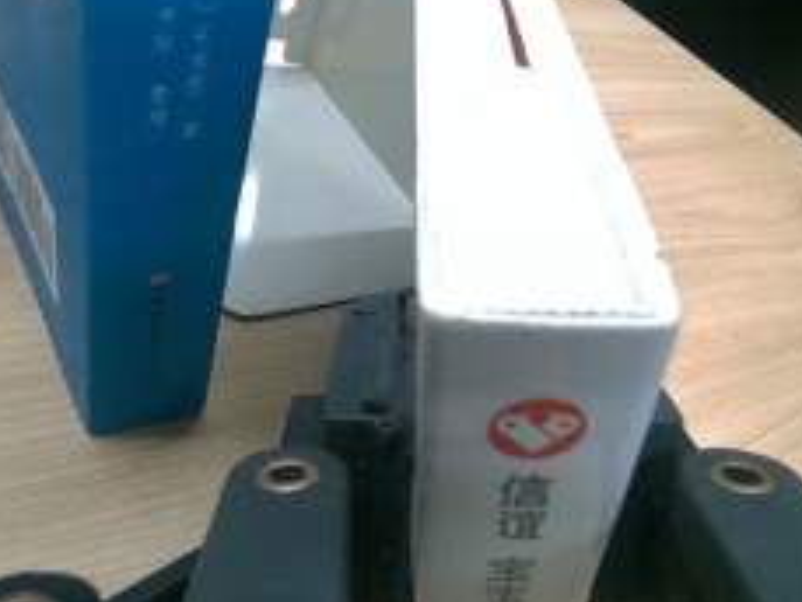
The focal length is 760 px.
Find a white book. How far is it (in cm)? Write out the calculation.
Location: (544, 320)
Endpoints: (418, 314), (677, 314)
Size in the image = 677 − 418 = 259 px
True size ≈ 1.9 cm
Distance from the camera = focal length × true size / size in the image = 760 × 1.9 / 259 = 5.6 cm
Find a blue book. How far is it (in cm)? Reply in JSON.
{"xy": [92, 1], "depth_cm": 10.5}
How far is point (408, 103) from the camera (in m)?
0.264
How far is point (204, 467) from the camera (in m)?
0.177
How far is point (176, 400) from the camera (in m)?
0.179
